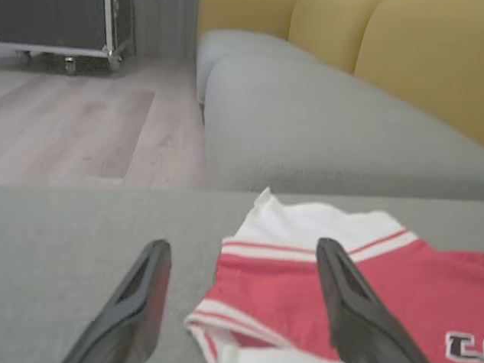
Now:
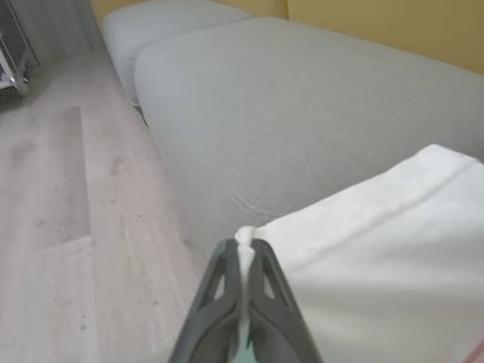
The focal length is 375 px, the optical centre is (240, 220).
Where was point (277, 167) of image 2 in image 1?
[285, 137]
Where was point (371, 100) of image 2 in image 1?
[378, 125]
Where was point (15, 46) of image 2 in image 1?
[123, 29]
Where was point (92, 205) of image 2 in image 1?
[134, 160]
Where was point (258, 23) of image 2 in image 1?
[325, 68]
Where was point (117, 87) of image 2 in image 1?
[191, 89]
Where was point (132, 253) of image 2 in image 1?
hidden
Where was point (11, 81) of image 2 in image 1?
[108, 53]
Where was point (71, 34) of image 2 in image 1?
[171, 39]
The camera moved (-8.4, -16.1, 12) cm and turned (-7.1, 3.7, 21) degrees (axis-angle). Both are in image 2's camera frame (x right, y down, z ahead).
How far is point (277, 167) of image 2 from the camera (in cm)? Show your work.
Match in image 1: (285, 137)
Lens distortion: small
With the camera's turn undone = (285, 137) rotated by (7.1, -3.7, -21) degrees = (220, 81)
Parallax in y = 81 - 167 = -86 px
Pixels from centre = 81 - 220 = -139 px
Depth = (focal length · move down - pixels from centre · move ahead) / parallax = (375 · (-16.1) - (-139) · 12) / (-86) = (-6037.5 - (-1668)) / (-86) = -4369.5 / (-86) = 50.8 cm
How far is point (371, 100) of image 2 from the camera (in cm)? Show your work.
Match in image 1: (378, 125)
Lens distortion: small
With the camera's turn undone = (378, 125) rotated by (7.1, -3.7, -21) degrees = (305, 36)
Parallax in x = 305 - 371 = -66 px
Pixels from centre = 305 - 240 = 65 px
Depth = (focal length · move right - pixels from centre · move ahead) / parallax = (375 · (-8.4) - 65 · 12) / (-66) = (-3150 - 780) / (-66) = -3930 / (-66) = 59.5 cm
